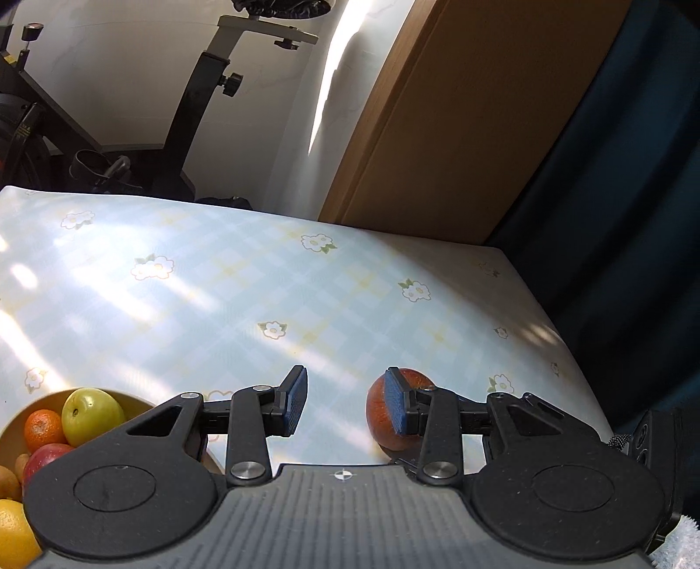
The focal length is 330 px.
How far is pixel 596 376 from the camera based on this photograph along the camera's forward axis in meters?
0.429

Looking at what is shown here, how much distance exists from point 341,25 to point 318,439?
2.470 feet

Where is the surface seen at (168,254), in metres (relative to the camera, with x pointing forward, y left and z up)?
(0.300, 0.180, 0.042)

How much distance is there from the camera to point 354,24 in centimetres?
47.0

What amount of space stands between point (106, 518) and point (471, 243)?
63.1 cm

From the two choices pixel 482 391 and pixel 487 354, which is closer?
pixel 482 391

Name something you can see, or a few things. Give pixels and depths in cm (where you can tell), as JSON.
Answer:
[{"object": "wooden panel", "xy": [459, 114], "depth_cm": 36.8}, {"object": "dark blue curtain", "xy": [635, 175]}]

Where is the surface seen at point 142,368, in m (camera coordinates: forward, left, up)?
(0.218, 0.158, -0.057)

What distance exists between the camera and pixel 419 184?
450 millimetres

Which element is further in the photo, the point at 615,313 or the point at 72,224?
the point at 615,313

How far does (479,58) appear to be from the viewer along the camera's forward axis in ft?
0.992

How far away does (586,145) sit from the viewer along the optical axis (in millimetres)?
404

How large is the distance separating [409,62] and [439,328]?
320 mm

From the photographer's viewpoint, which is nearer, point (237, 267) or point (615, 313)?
point (237, 267)

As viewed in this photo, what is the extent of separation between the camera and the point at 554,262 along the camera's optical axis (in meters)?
0.515

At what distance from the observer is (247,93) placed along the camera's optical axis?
0.772 m

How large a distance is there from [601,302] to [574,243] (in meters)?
0.116

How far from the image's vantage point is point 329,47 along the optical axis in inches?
23.03
